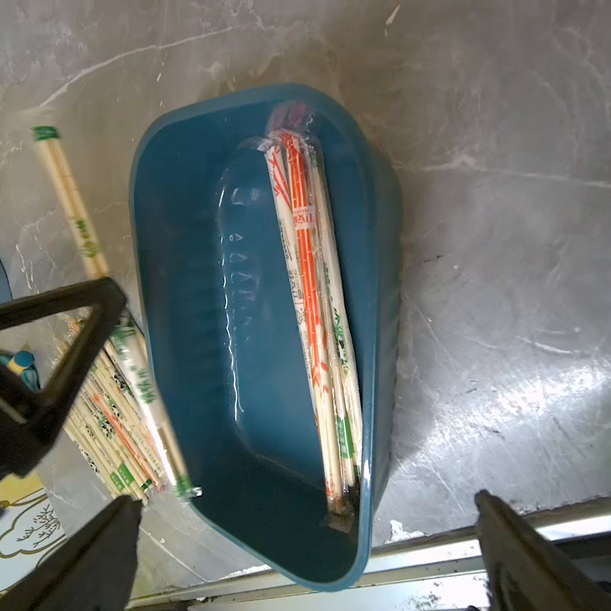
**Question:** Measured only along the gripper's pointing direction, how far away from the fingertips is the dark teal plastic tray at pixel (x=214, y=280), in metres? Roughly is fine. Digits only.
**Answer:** 0.18

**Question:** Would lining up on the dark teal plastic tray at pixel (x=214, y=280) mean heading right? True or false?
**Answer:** false

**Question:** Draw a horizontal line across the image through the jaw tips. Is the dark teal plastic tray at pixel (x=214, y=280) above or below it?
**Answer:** above

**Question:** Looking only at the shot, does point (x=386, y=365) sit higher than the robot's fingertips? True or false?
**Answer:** true

